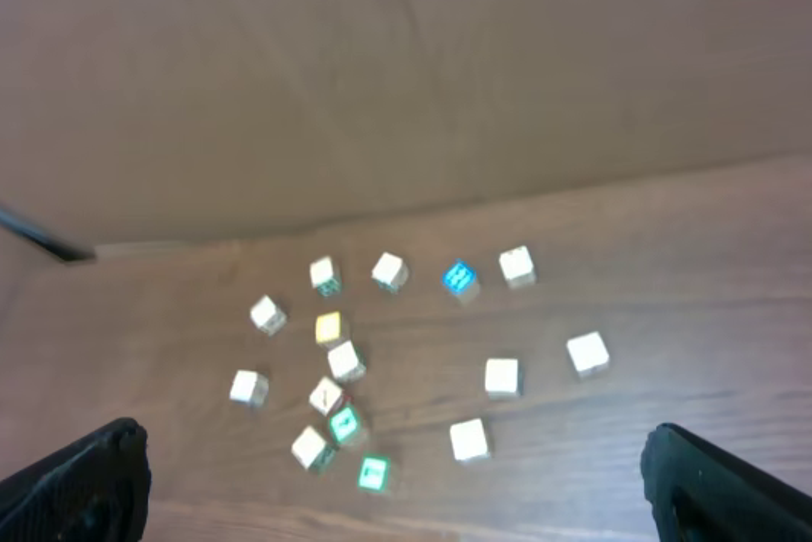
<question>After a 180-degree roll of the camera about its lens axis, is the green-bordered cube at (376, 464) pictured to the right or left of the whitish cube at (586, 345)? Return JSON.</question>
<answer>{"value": "right"}</answer>
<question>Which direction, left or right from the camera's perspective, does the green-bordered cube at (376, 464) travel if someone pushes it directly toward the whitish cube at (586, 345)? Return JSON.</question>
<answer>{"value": "right"}</answer>
